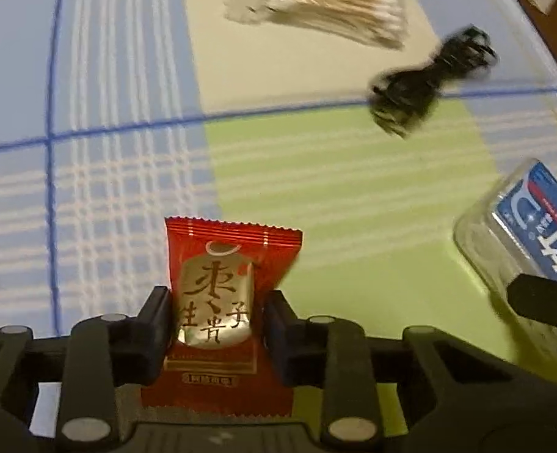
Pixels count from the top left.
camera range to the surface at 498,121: 0.233 metres
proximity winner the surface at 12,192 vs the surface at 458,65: The surface at 12,192
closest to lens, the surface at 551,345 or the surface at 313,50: The surface at 551,345
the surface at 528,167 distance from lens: 0.190 metres
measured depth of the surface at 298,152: 0.204 metres
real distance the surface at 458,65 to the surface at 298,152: 0.107 metres
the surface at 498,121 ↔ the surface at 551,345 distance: 0.127 metres
